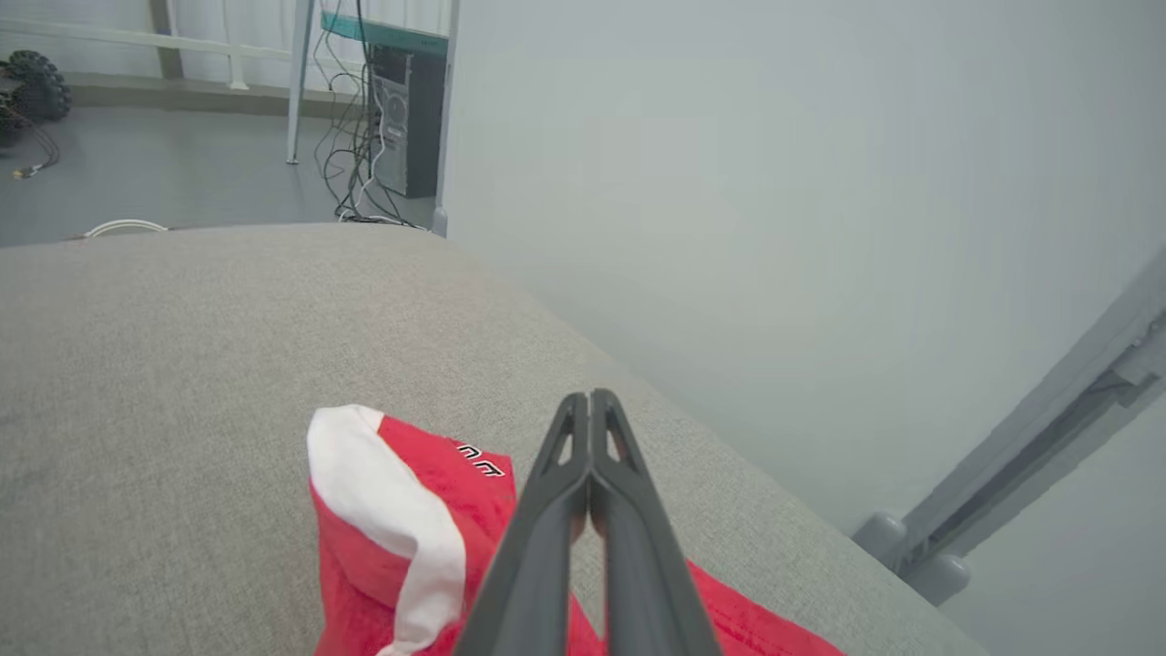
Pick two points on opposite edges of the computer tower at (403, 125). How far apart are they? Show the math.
Physical size ≈ 45.5 cm
Edge pixels: (398, 192), (409, 52)
Size in the image = sqrt((409 - 398)^2 + (192 - 52)^2) = 140 px
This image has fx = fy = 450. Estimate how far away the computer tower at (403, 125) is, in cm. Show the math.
Depth = focal length * physical size / size in the image = 450 * 45.5 / 140 = 146.2 cm
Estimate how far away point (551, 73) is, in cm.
68.1
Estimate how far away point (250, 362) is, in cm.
27.5
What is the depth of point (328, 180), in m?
1.642
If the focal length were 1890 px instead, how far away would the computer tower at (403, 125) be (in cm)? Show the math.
Depth = focal length * physical size / size in the image = 1890 * 45.5 / 140 = 614.2 cm
